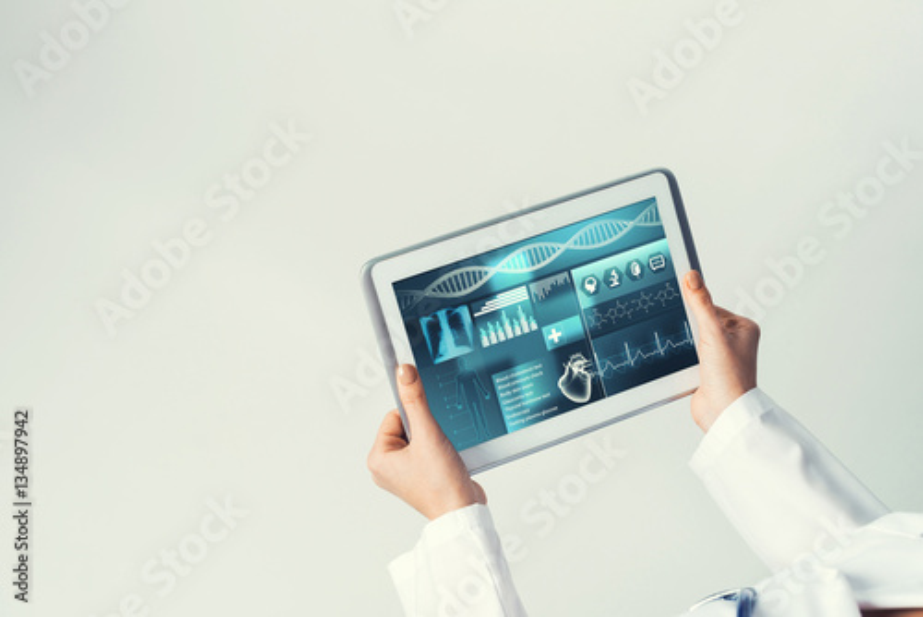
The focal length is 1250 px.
How long is the white tablet bezel at its longest point? Report lengths in centimetres. Digits only. -> 24.5
Along the viewing direction, how far away is the white tablet bezel? Report lengths in centimetres. Digits only. -> 94.0
